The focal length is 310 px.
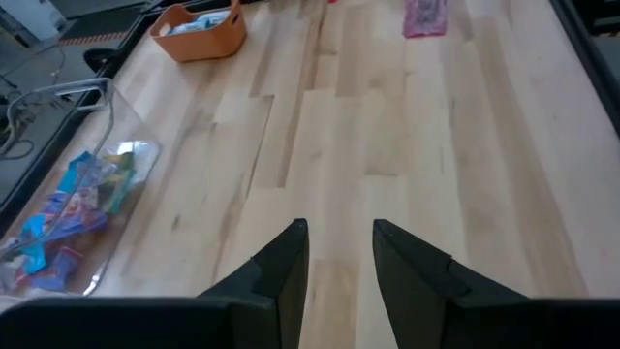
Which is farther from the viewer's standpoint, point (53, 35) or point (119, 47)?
point (53, 35)

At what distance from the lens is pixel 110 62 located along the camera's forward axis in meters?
0.600

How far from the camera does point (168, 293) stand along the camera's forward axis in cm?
31.7

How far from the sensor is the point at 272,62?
0.492 meters

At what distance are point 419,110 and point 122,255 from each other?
1.252 ft

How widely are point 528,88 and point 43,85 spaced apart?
3557 millimetres

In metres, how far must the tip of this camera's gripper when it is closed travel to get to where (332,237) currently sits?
0.198

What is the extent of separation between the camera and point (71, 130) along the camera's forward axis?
524 mm

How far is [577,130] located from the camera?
0.296 m

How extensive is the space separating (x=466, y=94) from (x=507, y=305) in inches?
14.29

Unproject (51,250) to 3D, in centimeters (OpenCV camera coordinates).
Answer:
(-29.1, 8.2, 34.6)

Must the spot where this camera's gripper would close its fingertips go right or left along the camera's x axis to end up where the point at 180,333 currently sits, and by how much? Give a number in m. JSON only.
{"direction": "left", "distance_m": 0.025}

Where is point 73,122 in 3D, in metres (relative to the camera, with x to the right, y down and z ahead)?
(-0.408, -0.093, 0.529)

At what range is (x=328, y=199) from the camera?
1.075 feet

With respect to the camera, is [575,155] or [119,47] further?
[119,47]

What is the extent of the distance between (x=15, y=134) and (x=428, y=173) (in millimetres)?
3153

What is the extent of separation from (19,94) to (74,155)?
10.320 ft

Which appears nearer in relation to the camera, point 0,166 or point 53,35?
point 0,166

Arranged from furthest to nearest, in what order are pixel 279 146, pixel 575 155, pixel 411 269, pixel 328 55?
pixel 328 55 → pixel 279 146 → pixel 575 155 → pixel 411 269

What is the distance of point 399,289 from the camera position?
8.1cm

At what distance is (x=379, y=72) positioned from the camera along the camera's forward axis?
415 mm

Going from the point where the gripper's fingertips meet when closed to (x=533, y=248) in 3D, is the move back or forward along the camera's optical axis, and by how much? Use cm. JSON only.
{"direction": "forward", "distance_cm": 14.2}

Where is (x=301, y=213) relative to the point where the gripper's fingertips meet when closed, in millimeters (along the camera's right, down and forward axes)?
(-21, 19, 217)

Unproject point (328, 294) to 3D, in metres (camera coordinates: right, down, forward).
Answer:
(0.014, 0.103, 0.275)

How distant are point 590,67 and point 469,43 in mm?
130

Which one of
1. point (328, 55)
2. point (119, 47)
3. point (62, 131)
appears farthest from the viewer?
point (119, 47)

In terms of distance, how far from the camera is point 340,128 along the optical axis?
37.8 centimetres
